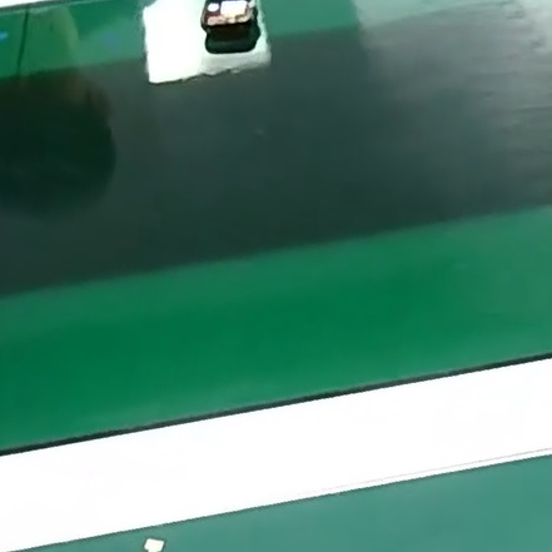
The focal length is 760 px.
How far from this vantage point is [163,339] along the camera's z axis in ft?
1.172

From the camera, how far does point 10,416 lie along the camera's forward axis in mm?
347

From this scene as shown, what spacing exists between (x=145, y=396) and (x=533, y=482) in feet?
0.548

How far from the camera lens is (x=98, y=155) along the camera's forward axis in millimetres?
1031

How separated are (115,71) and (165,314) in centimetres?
73.0

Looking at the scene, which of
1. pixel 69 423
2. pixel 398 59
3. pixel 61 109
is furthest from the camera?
pixel 61 109

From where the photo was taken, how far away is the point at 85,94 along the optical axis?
99.9 centimetres

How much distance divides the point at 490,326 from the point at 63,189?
77.1 cm

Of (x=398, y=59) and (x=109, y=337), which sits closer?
(x=109, y=337)

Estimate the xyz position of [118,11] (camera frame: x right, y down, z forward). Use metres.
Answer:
(-0.219, -0.368, 1.077)

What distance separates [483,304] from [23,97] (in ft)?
2.431

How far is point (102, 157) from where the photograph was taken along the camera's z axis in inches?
40.77

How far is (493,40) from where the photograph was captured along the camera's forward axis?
48.5cm

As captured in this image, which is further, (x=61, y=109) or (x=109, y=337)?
(x=61, y=109)

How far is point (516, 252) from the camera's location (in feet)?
1.227

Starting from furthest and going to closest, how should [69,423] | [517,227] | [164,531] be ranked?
[517,227]
[69,423]
[164,531]

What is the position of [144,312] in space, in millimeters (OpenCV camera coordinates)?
(-63, 17, 369)

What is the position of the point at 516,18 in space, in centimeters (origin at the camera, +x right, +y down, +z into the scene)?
(15.9, -17.1, 50.0)

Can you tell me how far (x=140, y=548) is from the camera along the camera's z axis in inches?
11.47

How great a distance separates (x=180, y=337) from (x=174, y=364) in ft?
0.048

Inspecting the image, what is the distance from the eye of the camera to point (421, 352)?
13.56 inches

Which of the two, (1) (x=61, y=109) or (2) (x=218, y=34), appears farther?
(1) (x=61, y=109)

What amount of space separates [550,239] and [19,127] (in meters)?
0.745
